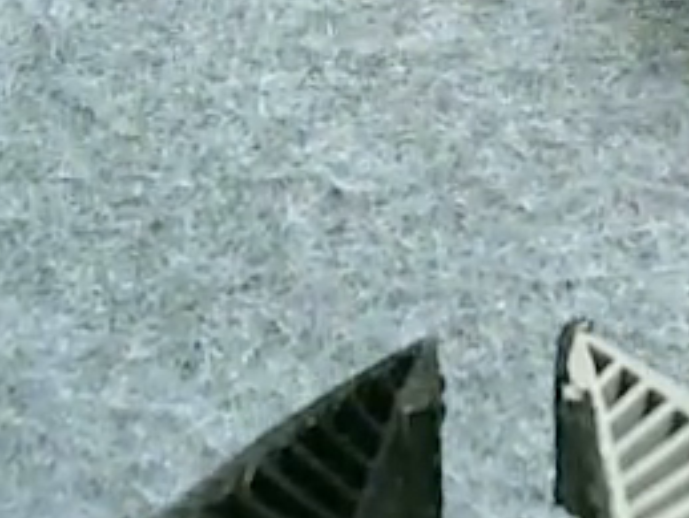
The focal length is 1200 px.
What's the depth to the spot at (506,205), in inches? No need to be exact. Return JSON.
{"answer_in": 7}
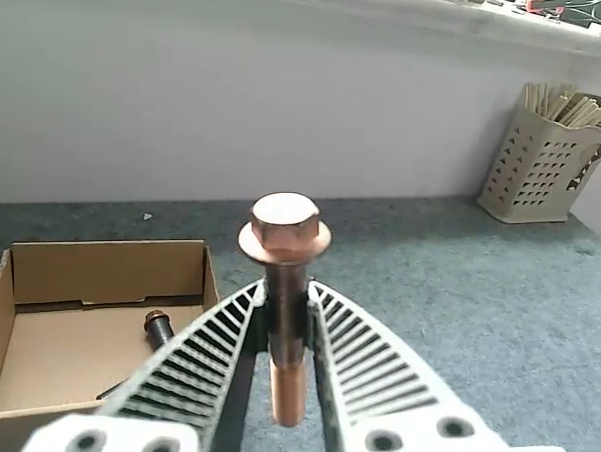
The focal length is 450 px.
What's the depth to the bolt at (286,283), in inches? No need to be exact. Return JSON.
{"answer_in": 5}
